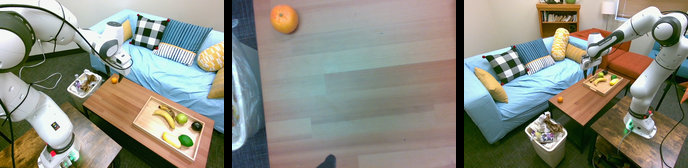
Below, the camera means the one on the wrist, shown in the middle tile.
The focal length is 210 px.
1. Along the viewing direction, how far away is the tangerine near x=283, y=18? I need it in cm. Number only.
42.0
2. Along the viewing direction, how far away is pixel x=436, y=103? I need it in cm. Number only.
44.6
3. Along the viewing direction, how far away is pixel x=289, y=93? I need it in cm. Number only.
45.4
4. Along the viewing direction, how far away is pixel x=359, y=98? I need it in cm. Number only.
45.0
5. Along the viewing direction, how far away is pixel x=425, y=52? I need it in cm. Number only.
45.0
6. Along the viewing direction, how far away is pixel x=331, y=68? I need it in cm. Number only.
45.4
